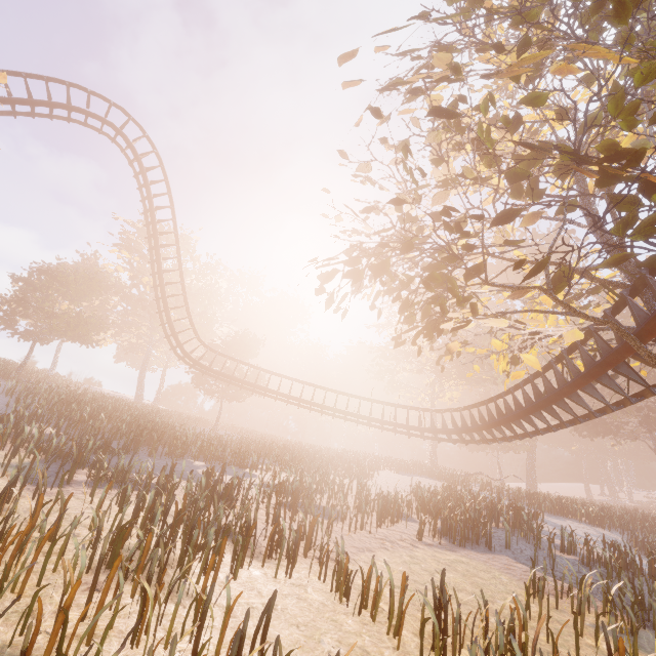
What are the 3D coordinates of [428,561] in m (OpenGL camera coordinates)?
(3.05, -7.04, -9.90)

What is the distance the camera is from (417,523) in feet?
46.6

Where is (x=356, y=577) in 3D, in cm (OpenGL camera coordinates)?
(69, -608, -799)

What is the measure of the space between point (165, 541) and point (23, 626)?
323 cm

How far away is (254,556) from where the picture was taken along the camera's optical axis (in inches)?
316

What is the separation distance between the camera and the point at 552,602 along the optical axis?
8.73 meters

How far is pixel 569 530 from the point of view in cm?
2012

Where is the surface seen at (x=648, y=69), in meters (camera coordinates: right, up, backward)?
(4.17, 3.37, -4.27)

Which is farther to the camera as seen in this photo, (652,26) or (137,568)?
(652,26)

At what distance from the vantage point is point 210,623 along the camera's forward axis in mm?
5336

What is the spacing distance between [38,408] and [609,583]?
24.1 metres

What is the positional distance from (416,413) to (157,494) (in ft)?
221

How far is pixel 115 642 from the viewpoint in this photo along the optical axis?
4578mm

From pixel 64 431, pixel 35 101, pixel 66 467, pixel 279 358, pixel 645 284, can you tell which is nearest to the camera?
pixel 645 284

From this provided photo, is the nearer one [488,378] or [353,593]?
[353,593]

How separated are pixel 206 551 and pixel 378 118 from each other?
884 cm

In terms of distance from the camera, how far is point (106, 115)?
70.5 ft

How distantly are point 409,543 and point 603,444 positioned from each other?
77.4m

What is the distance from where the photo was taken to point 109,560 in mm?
6270

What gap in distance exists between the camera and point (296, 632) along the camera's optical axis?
5539 mm

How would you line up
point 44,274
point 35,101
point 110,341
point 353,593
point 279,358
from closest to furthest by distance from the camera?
point 353,593 < point 35,101 < point 44,274 < point 110,341 < point 279,358

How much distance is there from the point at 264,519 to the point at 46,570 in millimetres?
6078

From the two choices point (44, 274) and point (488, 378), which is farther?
point (488, 378)
